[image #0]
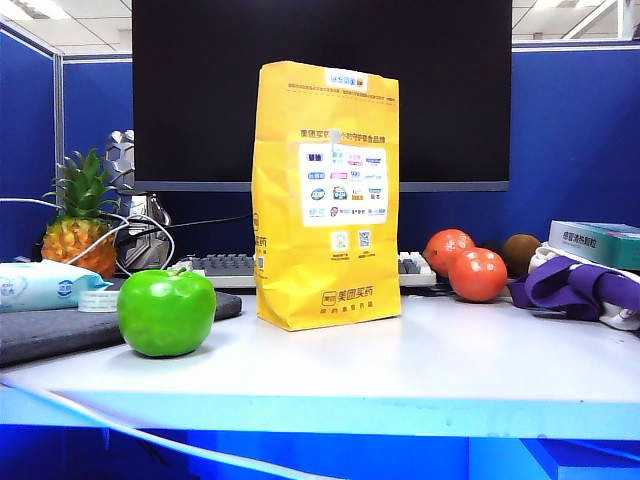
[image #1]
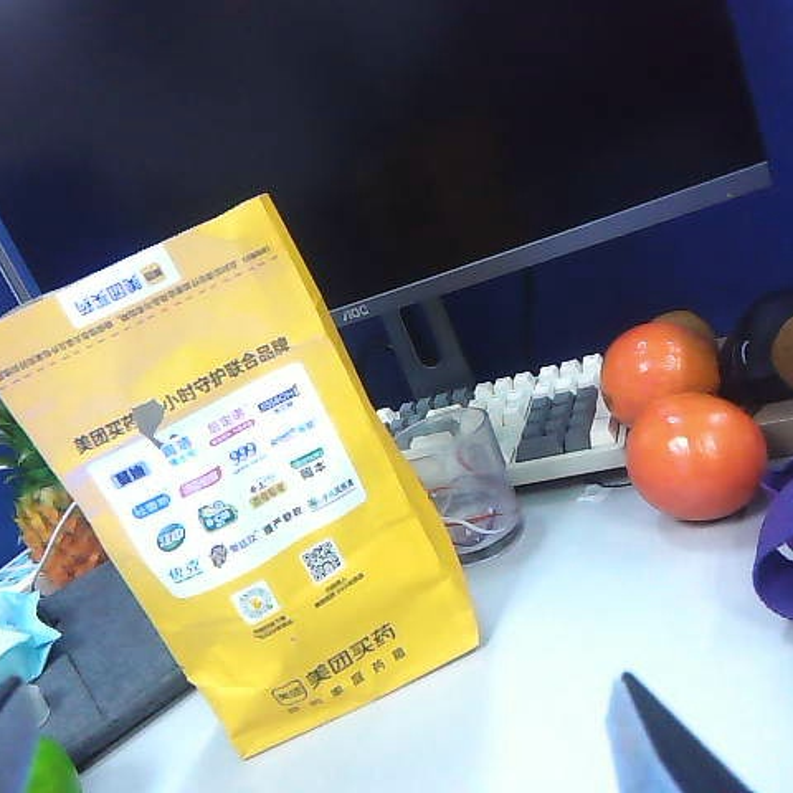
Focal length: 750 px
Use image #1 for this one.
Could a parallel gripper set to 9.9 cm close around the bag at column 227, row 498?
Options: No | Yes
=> No
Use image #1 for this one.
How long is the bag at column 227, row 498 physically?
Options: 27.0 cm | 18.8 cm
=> 27.0 cm
